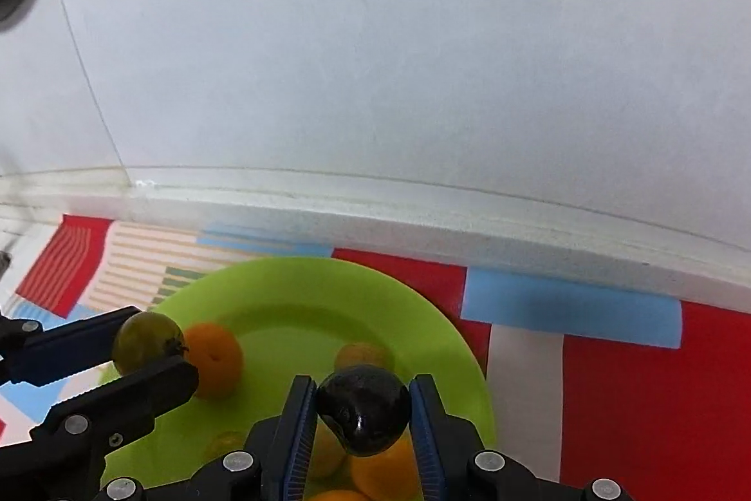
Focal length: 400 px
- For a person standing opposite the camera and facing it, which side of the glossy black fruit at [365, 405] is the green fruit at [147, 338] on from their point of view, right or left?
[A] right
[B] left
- [A] right
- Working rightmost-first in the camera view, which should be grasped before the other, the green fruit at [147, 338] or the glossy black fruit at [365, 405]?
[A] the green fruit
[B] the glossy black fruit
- [B] the glossy black fruit
